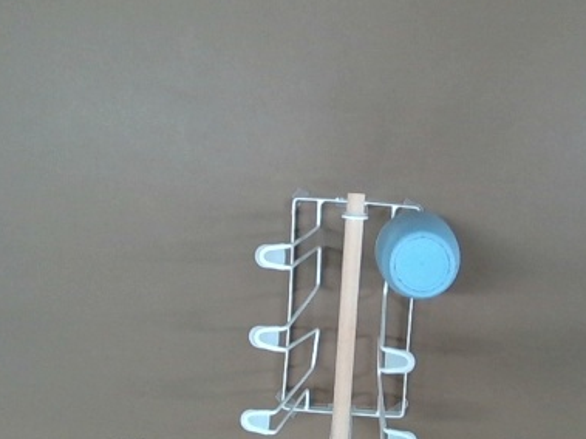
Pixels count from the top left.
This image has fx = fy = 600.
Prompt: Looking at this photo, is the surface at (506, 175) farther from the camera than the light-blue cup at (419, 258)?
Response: yes

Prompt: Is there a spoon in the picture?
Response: No, there is no spoon in view.

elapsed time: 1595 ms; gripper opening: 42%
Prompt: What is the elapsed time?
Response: 1595 ms

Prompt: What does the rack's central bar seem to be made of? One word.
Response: Wood

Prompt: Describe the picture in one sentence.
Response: A light-blue cup hangs on a white wire rack with a wooden bar down its middle, against a plain brown surface.

